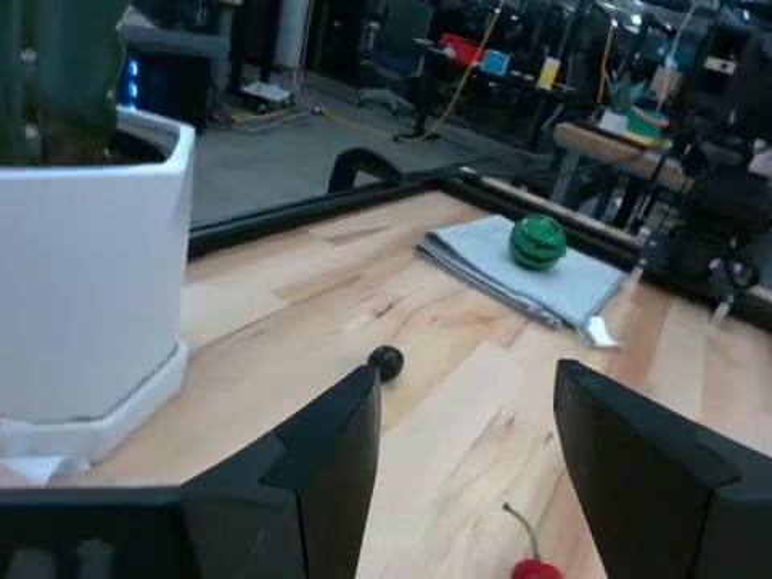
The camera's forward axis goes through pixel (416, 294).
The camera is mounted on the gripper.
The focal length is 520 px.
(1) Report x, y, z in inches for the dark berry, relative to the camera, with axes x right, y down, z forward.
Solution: (-0.7, 1.8, 13.6)
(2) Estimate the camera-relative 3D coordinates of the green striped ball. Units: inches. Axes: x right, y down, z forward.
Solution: (5.0, -2.5, 21.7)
